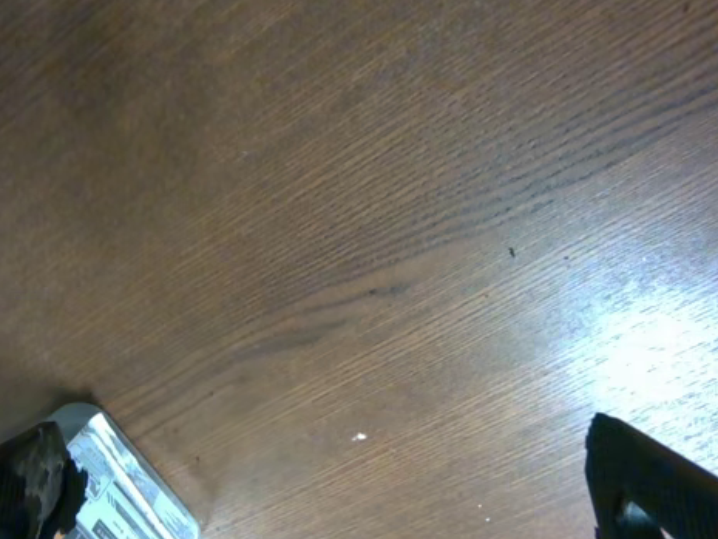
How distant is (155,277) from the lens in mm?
248

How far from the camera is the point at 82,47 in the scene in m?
0.220

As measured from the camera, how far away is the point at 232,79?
0.738ft

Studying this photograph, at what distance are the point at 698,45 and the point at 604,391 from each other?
16.4 cm

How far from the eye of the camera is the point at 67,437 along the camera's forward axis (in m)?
0.083

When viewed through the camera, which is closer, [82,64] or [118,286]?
[82,64]

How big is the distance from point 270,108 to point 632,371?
0.221 m

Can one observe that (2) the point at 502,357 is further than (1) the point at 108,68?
Yes

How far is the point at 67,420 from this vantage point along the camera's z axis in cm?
25.3

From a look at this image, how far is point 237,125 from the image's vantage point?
0.755ft

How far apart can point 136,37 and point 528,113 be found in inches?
7.16

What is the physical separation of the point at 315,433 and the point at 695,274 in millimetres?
203

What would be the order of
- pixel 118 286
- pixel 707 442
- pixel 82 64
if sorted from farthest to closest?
pixel 707 442 > pixel 118 286 > pixel 82 64

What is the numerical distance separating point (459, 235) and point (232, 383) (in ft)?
0.461

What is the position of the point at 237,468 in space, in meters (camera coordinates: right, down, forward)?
(-0.069, 0.113, 0.278)

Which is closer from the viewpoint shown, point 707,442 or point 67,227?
point 67,227

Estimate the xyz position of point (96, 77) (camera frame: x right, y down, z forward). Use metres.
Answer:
(-0.124, -0.090, 0.223)

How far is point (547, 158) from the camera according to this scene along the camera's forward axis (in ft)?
0.780

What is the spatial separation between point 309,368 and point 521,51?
0.180 meters

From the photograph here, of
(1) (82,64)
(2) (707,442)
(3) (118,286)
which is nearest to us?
(1) (82,64)

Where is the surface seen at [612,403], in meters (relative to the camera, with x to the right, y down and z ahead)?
(0.129, 0.069, 0.271)

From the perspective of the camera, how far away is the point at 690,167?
240 mm

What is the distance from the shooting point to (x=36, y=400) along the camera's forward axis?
26.5 cm
